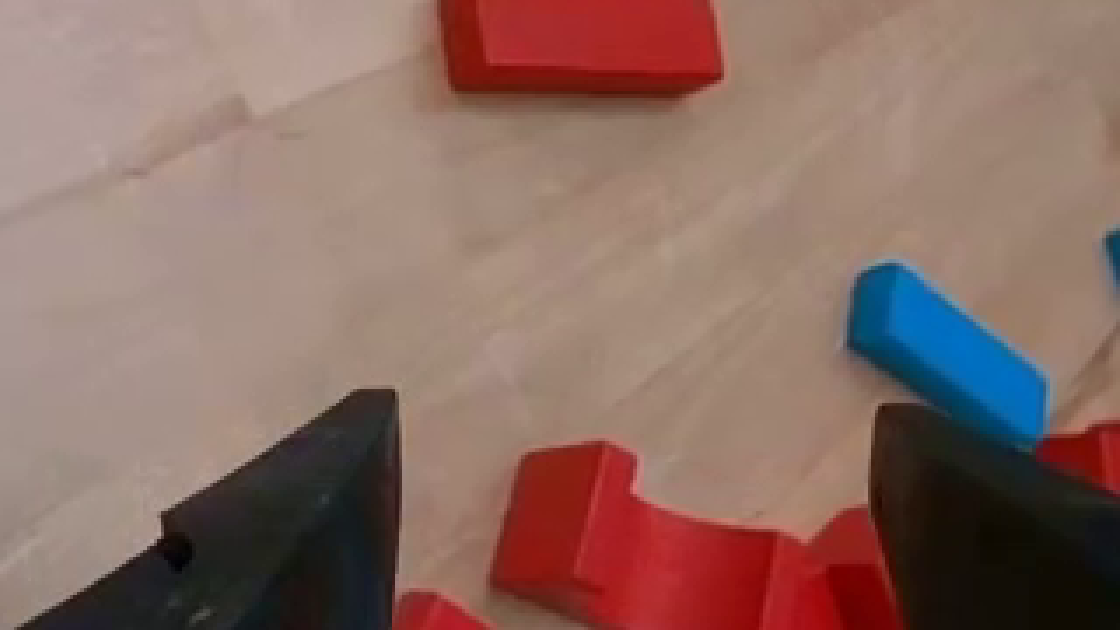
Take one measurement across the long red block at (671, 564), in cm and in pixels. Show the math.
True size ≈ 6.8 cm
Opposite edges: (511, 496), (791, 615)
Apparent size = √((791 − 511)² + (615 − 496)²) = 304 px
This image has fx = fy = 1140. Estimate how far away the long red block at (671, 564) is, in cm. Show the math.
Depth = focal length × true size ÷ apparent size = 1140 × 6.8 ÷ 304 = 25.5 cm
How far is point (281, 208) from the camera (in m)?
0.233
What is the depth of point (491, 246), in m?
0.261
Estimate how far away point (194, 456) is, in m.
0.212
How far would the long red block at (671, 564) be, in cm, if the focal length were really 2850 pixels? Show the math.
Depth = focal length × true size ÷ apparent size = 2850 × 6.8 ÷ 304 = 63.8 cm
